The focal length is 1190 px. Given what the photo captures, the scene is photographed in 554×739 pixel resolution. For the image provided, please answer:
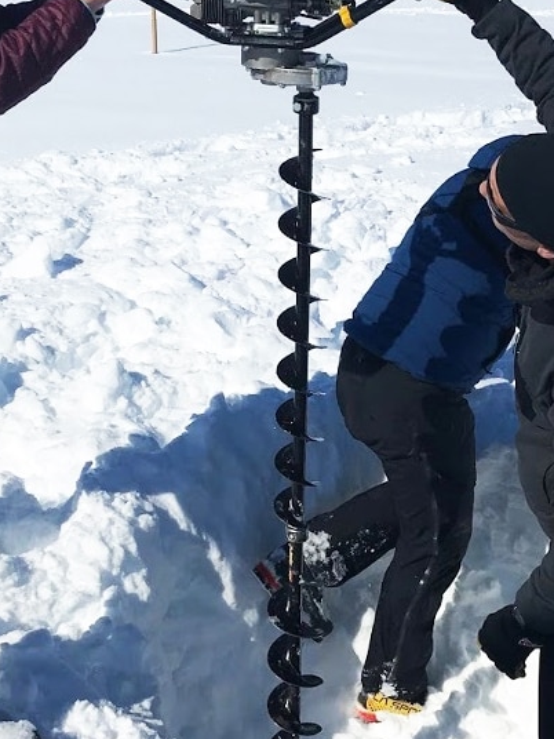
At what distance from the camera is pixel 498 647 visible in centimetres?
275

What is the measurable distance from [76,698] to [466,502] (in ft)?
4.48

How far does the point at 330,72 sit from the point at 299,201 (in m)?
0.42

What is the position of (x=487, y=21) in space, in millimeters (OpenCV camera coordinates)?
(576, -953, 3346)

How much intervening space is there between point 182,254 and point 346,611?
3.11 m

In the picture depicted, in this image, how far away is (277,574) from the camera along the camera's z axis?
3.93 m

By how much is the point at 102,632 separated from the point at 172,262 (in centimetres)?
360

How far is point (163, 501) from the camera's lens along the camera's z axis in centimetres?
397

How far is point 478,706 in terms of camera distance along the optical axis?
3.94 metres

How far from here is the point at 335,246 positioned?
278 inches

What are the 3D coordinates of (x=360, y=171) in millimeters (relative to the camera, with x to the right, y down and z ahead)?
(616, -1461, 8956)

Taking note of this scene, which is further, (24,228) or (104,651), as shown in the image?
(24,228)

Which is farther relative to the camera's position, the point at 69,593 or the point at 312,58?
the point at 69,593

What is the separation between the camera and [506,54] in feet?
11.0

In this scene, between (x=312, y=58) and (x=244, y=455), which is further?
(x=244, y=455)

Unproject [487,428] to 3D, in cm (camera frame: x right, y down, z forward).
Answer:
(80, 22, 455)

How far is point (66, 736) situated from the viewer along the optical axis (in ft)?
9.49

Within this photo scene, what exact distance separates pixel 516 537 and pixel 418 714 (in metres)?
0.78

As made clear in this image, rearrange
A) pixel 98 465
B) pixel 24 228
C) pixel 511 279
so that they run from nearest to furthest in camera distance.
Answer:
1. pixel 511 279
2. pixel 98 465
3. pixel 24 228

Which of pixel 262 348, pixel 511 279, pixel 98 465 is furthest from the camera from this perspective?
pixel 262 348

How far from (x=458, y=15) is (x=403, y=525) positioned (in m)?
17.2

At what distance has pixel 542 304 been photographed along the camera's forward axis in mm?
2382

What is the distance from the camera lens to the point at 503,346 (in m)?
3.50
